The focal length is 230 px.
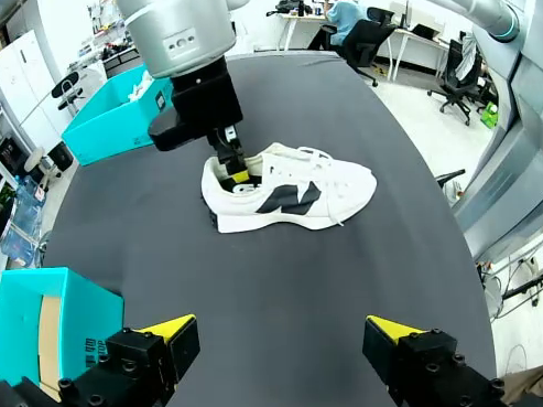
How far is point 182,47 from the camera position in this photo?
0.160 meters

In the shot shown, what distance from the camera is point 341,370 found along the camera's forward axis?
247 mm

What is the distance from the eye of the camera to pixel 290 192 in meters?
0.334

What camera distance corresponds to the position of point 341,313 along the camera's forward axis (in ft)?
0.968

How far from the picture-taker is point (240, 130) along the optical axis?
548 millimetres

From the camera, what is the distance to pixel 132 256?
0.364 metres

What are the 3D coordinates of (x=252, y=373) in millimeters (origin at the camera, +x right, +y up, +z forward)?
(-28, -226, 252)

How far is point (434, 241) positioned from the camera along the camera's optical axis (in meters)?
0.353

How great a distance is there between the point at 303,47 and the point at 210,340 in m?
3.437

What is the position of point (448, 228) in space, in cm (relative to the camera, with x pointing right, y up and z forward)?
(35.3, -3.9, 36.5)

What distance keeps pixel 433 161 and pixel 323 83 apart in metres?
1.429

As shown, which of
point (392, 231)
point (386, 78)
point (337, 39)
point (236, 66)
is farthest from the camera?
point (386, 78)

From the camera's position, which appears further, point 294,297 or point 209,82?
point 294,297

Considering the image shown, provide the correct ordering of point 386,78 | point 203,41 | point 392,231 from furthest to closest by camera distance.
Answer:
point 386,78, point 392,231, point 203,41

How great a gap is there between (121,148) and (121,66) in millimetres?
3280

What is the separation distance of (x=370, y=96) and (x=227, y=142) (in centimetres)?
62.0

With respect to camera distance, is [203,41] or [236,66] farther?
[236,66]

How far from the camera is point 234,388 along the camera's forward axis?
0.783 ft

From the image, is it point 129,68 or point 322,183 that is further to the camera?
point 129,68

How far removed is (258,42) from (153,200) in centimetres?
312.4

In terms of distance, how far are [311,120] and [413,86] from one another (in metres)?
2.953

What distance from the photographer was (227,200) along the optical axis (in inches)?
13.14

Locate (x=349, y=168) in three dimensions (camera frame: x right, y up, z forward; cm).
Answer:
(13.3, 6.3, 38.1)
